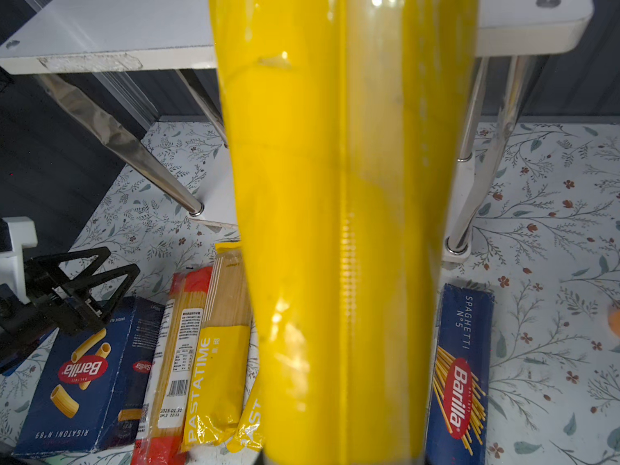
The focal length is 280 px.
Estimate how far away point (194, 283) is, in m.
0.49
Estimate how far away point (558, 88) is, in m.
0.52
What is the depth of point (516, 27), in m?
0.15
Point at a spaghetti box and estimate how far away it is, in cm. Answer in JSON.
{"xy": [85, 407], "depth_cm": 38.9}
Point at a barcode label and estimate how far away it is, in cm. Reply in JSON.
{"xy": [178, 386], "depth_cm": 41.6}
